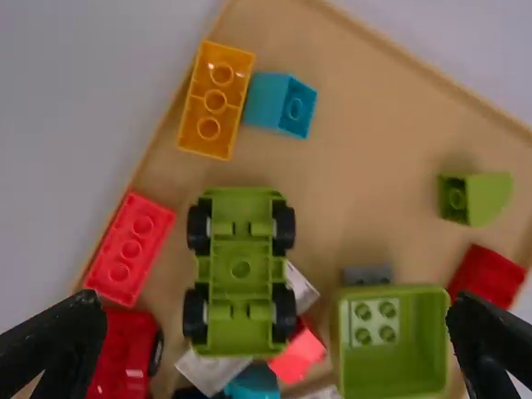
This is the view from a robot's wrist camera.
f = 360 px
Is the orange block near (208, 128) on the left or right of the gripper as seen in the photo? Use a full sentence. To reach the orange block near (208, 128), the hand has to go left.
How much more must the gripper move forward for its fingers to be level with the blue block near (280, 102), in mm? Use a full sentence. Counting only the direction the gripper points, the blue block near (280, 102) is ahead of the jaw tips by 136 millimetres.
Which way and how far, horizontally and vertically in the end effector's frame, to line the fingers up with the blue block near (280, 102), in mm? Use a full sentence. To center the blue block near (280, 102) on the tool axis, the gripper moves 4 millimetres right and 21 millimetres up.
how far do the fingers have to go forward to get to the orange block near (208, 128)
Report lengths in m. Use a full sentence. Along the tool axis, the orange block near (208, 128) sits beyond the tool tip by 0.136 metres.
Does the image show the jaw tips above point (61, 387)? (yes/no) Yes.
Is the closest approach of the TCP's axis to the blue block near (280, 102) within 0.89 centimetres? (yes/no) No
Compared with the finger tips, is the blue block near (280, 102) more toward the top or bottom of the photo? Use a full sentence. The blue block near (280, 102) is closer to the top edge than the finger tips.
